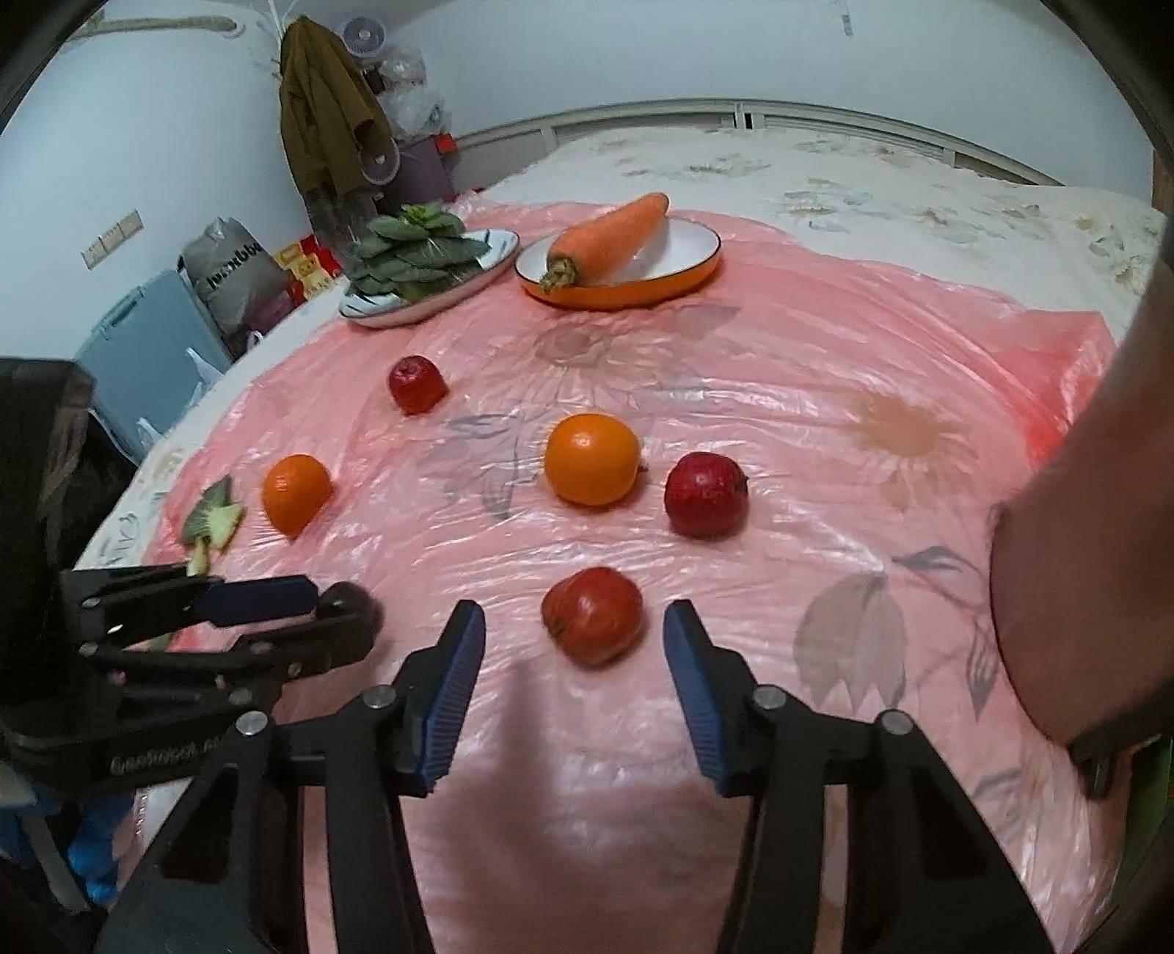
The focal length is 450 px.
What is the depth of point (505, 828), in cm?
10.9
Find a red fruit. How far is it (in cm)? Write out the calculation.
Position in the image: (706, 498)
Edge pixels: (706, 452), (706, 538)
Apparent size = 538 - 452 = 86 px
Actual size ~ 3.2 cm
Distance = focal length * actual size / apparent size = 450 * 3.2 / 86 = 16.7 cm
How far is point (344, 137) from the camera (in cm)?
106.1
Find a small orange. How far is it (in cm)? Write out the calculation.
Position in the image: (593, 452)
Edge pixels: (546, 450), (638, 468)
Apparent size = sqrt((638 - 546)**2 + (468 - 450)**2) = 94 px
Actual size ~ 3.9 cm
Distance = focal length * actual size / apparent size = 450 * 3.9 / 94 = 18.7 cm
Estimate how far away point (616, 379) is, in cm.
23.9
